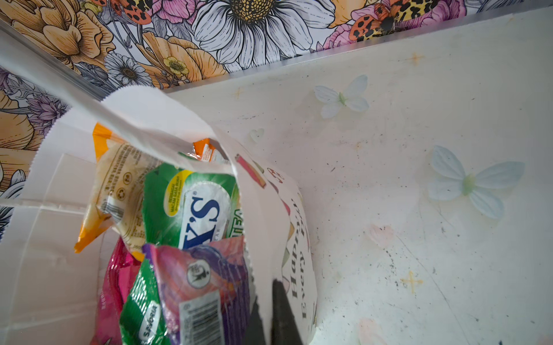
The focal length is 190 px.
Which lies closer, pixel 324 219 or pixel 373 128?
pixel 324 219

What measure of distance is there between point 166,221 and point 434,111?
420 millimetres

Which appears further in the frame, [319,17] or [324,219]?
[319,17]

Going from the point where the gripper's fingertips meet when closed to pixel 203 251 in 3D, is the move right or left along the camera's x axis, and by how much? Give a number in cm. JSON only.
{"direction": "left", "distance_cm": 3.1}

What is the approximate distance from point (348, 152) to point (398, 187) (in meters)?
0.096

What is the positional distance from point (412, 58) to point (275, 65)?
0.289 m

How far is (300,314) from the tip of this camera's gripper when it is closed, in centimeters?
6.7

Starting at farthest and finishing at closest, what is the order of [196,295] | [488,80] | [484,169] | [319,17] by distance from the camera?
[319,17], [488,80], [484,169], [196,295]

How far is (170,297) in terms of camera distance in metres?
0.077

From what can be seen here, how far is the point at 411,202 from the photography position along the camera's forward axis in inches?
11.61

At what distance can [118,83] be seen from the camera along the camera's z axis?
0.636 metres

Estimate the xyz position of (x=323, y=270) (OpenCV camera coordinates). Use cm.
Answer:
(8.2, 12.9, 30.4)

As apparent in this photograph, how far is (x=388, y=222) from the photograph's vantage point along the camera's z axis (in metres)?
0.296

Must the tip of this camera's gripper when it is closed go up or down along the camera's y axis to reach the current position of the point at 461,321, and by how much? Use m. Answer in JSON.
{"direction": "down", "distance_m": 0.110}

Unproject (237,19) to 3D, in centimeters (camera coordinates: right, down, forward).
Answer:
(-7.4, -33.3, 42.2)

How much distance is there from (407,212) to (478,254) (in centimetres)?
8.9

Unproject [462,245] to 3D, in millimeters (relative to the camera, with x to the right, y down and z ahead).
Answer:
(258, 79, 261)

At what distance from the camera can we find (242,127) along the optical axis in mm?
447

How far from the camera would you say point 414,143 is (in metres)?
0.320

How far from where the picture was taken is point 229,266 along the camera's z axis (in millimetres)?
97

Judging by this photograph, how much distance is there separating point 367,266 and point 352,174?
139 mm

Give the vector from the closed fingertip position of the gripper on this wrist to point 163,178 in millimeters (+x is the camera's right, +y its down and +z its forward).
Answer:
(-73, -53, 39)

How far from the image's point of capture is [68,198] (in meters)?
0.160

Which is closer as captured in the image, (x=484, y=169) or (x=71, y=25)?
(x=484, y=169)

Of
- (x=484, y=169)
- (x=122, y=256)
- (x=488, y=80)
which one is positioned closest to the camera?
(x=122, y=256)

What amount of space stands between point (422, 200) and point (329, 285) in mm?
184

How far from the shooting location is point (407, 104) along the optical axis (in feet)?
1.132
